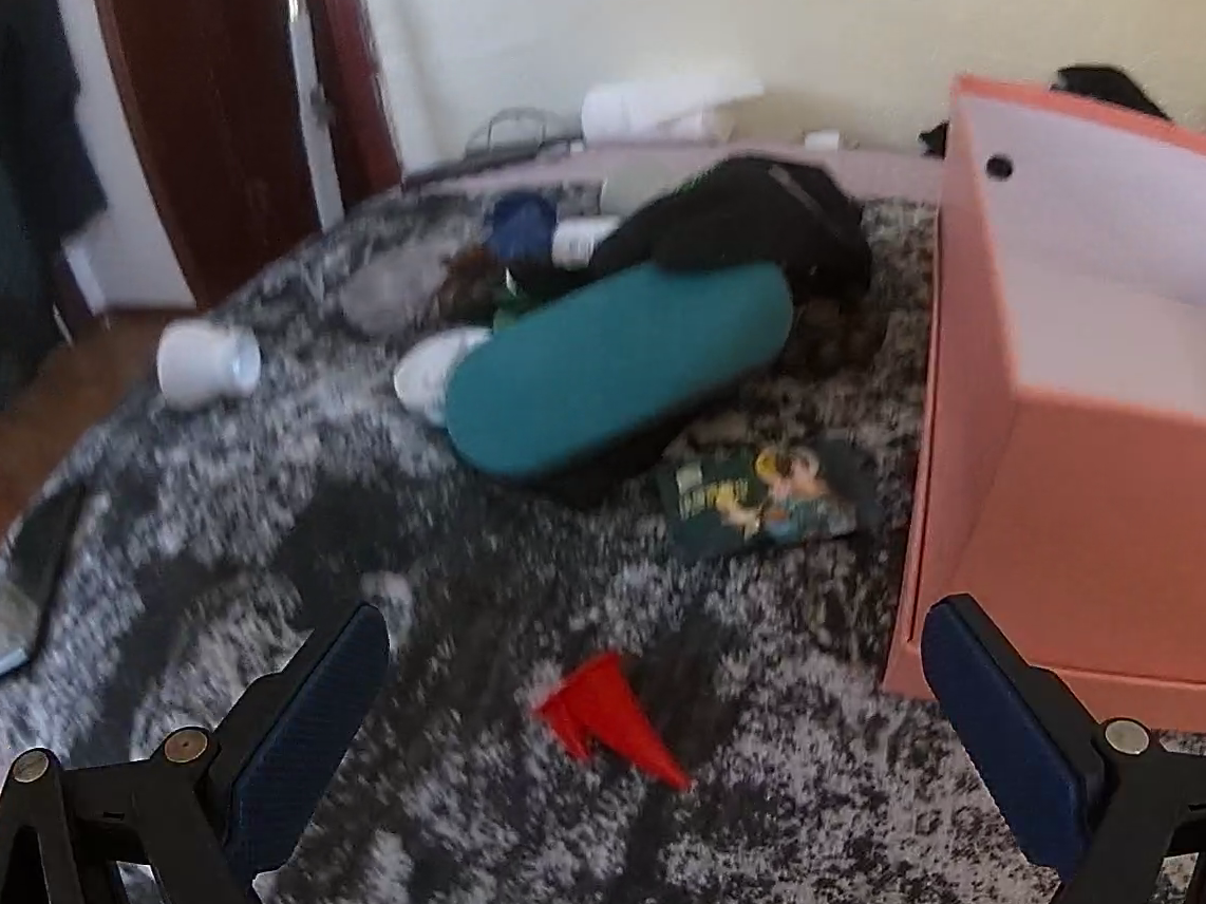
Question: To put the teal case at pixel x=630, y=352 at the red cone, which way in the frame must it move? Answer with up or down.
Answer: Down

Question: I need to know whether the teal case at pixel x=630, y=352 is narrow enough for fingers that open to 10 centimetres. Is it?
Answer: Yes

